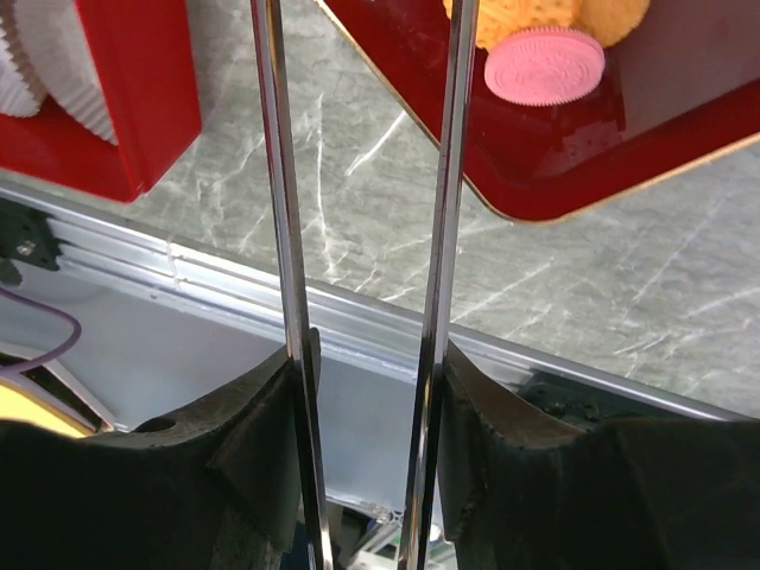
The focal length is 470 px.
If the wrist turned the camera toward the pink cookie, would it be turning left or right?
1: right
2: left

1

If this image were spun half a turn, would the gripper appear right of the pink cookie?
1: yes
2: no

1

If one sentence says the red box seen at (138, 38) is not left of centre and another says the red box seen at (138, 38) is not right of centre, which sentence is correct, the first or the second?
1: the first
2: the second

2

